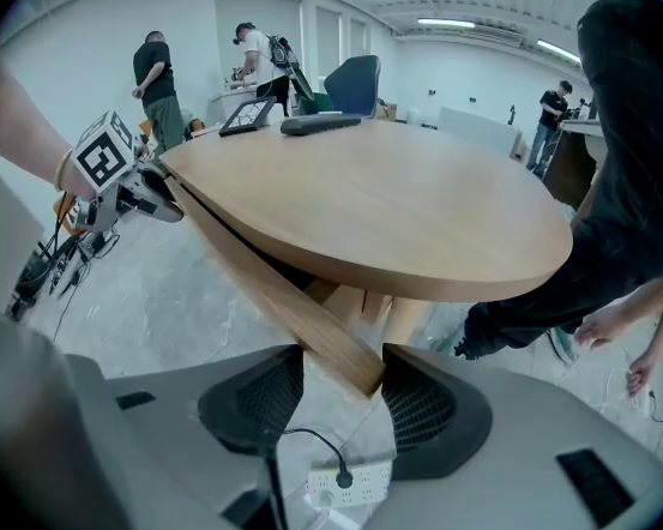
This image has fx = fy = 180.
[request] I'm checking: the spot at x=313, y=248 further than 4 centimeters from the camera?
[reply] Yes
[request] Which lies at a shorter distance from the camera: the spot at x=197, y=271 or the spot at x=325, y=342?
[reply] spot at x=325, y=342
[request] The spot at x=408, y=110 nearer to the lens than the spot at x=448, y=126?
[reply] No
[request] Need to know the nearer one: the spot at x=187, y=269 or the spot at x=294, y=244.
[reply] spot at x=294, y=244
